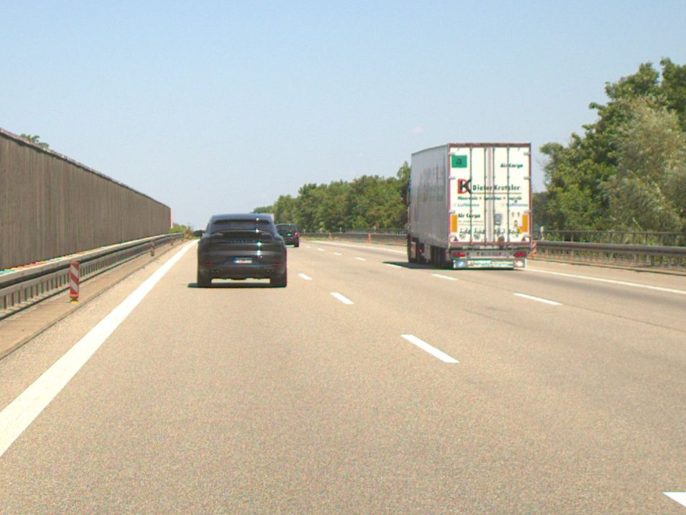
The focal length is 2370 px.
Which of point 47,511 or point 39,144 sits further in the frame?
point 39,144

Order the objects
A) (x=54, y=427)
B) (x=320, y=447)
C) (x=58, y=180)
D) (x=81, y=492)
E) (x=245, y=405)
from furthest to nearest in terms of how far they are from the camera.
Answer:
(x=58, y=180)
(x=245, y=405)
(x=54, y=427)
(x=320, y=447)
(x=81, y=492)

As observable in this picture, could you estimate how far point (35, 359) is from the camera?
2594 cm

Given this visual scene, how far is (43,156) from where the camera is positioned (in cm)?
5394

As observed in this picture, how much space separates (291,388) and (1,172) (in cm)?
2421

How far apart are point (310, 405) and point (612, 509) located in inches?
276

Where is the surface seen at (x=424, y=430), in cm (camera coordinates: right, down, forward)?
(60, 128, 1770)

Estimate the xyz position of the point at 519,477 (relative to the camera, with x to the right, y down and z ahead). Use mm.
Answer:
(1070, 1328, 14442)

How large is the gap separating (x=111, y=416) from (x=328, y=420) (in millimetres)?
1685

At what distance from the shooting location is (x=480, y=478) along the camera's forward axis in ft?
46.9

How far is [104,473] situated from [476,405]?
599 cm

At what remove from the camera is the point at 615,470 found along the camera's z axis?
14.9m

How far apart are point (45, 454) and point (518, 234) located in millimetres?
58399

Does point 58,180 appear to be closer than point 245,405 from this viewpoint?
No

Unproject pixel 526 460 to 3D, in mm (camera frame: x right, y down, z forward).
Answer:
(1183, 1301, 15398)

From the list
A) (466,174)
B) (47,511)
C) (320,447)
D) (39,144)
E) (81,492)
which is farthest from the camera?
(466,174)

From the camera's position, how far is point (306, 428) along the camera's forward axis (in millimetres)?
17622

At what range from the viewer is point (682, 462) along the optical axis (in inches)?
608

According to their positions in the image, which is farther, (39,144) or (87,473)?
(39,144)

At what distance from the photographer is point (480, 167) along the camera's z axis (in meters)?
72.9

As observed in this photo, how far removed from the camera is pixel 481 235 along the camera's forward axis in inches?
2874

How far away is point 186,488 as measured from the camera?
13528 mm

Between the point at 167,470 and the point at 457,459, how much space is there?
201 cm
